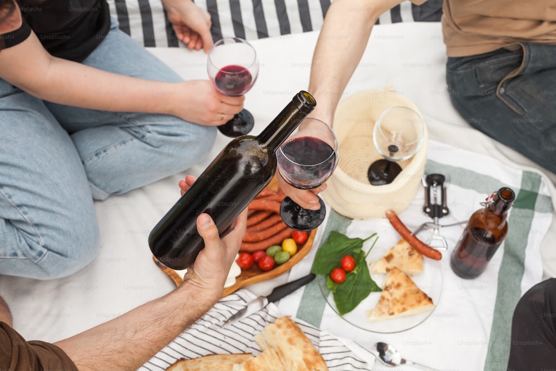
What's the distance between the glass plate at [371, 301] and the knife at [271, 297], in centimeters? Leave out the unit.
17.5
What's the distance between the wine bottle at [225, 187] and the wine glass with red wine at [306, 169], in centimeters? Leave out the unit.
13.2
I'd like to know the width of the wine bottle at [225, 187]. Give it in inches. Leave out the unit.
2.9
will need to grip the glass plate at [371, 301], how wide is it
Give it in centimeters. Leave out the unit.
19.3
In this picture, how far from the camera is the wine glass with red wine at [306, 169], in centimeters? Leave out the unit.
105.6
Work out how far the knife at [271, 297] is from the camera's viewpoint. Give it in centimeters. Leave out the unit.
128.7
